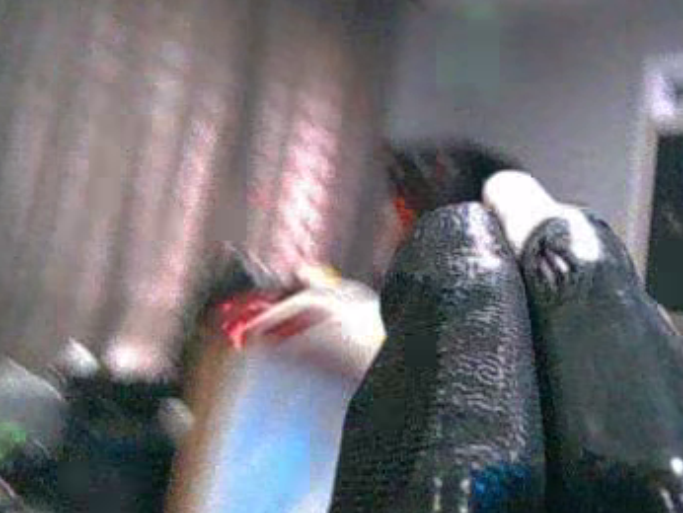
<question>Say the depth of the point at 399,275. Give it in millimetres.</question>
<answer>about 79 mm</answer>
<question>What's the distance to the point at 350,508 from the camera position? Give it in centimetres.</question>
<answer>about 6.4 cm</answer>
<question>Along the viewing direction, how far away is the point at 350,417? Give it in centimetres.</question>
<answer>about 7.3 cm</answer>
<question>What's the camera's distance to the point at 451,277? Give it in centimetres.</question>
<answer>about 7.4 cm</answer>
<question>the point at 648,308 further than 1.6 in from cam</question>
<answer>yes</answer>
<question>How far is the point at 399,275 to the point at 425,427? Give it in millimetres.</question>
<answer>about 21 mm</answer>
